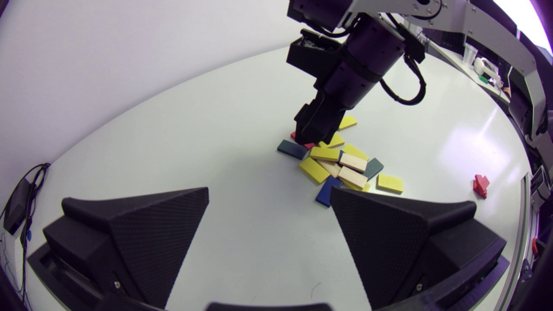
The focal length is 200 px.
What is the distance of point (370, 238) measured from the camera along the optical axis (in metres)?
0.067

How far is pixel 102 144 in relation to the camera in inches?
14.13

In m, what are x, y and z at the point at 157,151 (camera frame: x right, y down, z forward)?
(-0.207, 0.020, 0.325)

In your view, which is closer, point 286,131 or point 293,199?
point 293,199

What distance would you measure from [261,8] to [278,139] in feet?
1.526

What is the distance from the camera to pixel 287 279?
0.172m

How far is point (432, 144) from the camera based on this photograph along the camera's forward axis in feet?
0.910

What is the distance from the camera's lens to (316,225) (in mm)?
214

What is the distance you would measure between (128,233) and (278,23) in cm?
69.6

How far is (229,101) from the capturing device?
0.412 meters

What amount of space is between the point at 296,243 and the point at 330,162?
0.126 m

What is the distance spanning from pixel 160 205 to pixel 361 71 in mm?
194

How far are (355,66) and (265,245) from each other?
0.215 metres

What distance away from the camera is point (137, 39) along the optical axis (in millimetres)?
377

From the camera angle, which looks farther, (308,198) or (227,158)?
(227,158)

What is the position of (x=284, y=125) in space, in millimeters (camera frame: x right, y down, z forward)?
(28, -29, 344)

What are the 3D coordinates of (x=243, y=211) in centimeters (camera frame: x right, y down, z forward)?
(-3.1, 8.9, 23.7)

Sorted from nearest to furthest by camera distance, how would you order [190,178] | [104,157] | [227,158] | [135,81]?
[190,178]
[227,158]
[104,157]
[135,81]

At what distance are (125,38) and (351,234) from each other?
581mm

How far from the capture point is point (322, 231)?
0.209m

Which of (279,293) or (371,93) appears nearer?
(279,293)

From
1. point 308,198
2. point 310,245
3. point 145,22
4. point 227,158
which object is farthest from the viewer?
point 145,22

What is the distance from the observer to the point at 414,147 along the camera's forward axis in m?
0.278
